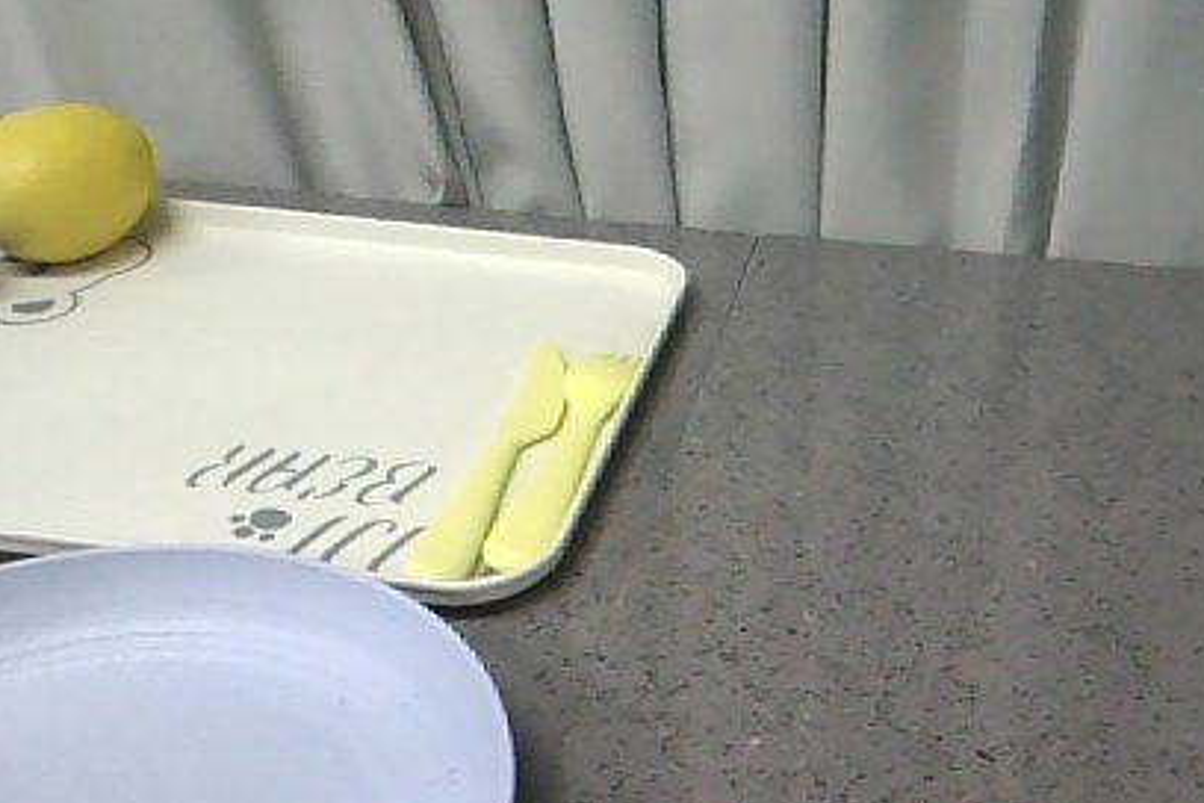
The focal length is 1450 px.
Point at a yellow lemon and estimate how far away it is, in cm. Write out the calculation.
Pixel: (60, 175)
Edges: (42, 108), (79, 257)
Size in pixels = sqrt((79 - 42)^2 + (257 - 108)^2) = 154 px
Physical size ≈ 6.4 cm
Distance = focal length * physical size / size in pixels = 1450 * 6.4 / 154 = 60.3 cm
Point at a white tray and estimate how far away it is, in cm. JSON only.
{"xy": [275, 379], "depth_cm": 58.2}
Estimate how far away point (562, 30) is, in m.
0.68
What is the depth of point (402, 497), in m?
0.52
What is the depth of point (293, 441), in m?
0.55
